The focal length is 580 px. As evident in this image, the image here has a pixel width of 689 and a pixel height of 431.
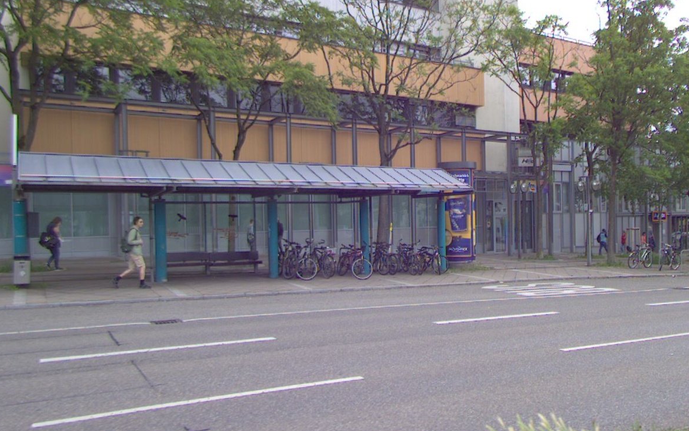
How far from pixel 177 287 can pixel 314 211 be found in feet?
50.0

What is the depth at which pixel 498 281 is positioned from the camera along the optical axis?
17567 mm

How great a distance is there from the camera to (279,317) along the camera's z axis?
34.9ft

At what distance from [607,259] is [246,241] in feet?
53.5

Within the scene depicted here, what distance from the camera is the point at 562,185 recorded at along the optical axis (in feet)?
125

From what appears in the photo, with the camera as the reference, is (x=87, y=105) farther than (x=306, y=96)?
Yes

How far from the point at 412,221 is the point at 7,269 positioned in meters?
17.4

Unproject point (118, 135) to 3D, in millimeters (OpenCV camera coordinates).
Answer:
(-9428, -3218, 25518)

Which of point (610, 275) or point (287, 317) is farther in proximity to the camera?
point (610, 275)

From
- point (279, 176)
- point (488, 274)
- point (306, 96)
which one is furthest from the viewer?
point (306, 96)

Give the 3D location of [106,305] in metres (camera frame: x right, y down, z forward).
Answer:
(-4.85, 1.79, 12.43)

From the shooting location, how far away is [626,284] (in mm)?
17363

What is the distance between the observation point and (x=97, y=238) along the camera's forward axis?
25.2m

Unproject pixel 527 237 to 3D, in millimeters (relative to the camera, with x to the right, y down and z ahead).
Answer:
(11991, 1393, 36860)

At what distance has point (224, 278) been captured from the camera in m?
16.7

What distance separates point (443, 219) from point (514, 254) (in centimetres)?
748

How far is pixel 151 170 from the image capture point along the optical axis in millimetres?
15666

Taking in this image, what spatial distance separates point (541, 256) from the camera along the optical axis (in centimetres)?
2805

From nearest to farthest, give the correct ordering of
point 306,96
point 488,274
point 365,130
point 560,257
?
point 488,274 → point 306,96 → point 560,257 → point 365,130

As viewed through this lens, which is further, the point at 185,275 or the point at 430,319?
the point at 185,275

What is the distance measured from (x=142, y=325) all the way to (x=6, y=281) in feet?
23.7

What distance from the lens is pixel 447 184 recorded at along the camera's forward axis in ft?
64.1

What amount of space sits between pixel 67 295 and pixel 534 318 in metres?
10.1
